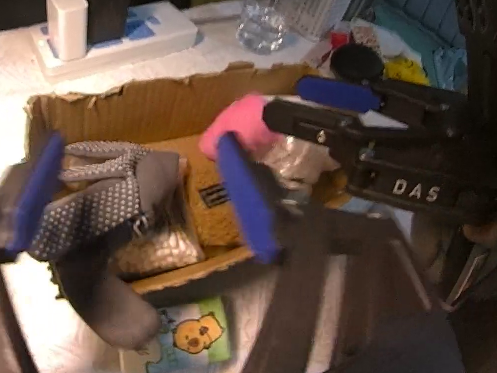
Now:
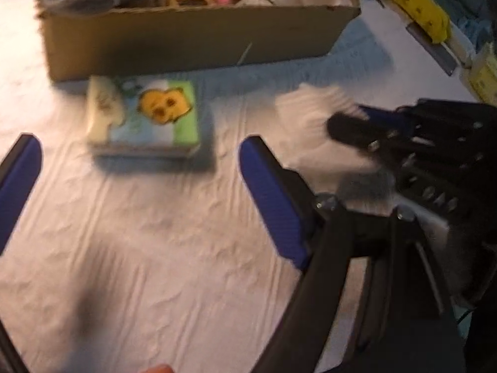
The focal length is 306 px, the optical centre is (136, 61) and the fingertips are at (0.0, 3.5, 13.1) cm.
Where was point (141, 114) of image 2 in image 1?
[176, 349]
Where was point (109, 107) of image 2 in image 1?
[145, 348]
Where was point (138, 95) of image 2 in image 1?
[171, 330]
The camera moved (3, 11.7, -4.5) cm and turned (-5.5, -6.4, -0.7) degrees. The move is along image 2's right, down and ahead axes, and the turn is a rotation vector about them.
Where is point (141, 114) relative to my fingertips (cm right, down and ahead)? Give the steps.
In image 1: (176, 349)
Lens distortion: too large to triangulate
Depth ≈ 16.6 cm
Right of the camera = (x - centre x) · depth / focal length = (141 - 136) · 16.6 / 306 = 0.3 cm
Down from the camera = (y - centre y) · depth / focal length = (114 - 61) · 16.6 / 306 = 2.9 cm
Offset = (right, down, depth) - fingertips = (0.3, 2.9, 16.6) - (0.0, 3.5, 13.1) = (0.3, -0.6, 3.5) cm
Would the fingertips close on that exact spot? no
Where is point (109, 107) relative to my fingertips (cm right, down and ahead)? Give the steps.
In image 1: (145, 348)
Lens distortion: too large to triangulate
Depth ≈ 16.7 cm
Right of the camera = (x - centre x) · depth / focal length = (109 - 136) · 16.7 / 306 = -1.5 cm
Down from the camera = (y - centre y) · depth / focal length = (107 - 61) · 16.7 / 306 = 2.5 cm
Offset = (right, down, depth) - fingertips = (-1.5, 2.5, 16.7) - (0.0, 3.5, 13.1) = (-1.5, -1.0, 3.6) cm
Would the fingertips close on that exact spot? no
